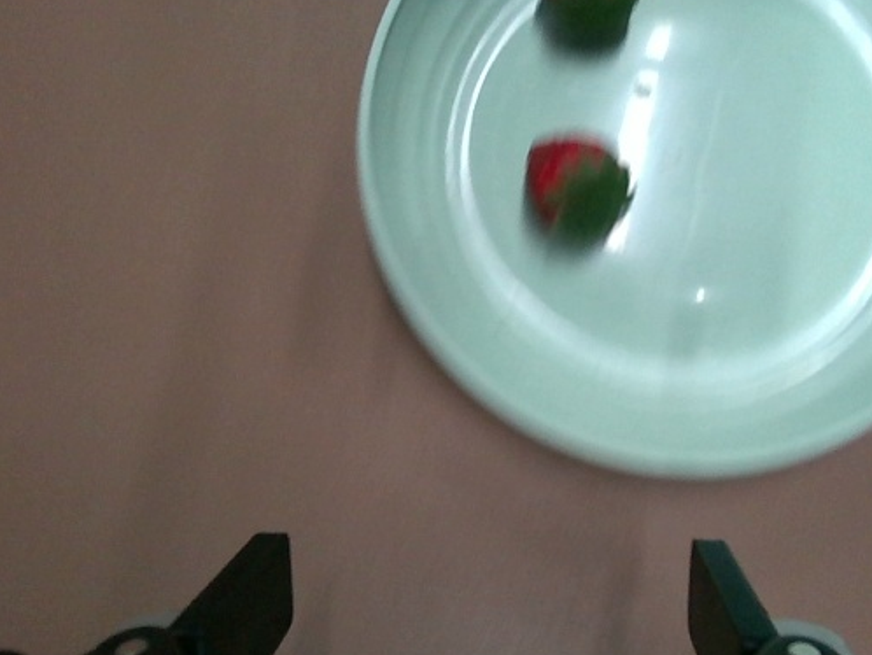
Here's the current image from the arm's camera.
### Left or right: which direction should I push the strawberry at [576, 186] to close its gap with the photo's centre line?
left

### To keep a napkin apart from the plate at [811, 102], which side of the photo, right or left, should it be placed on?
left

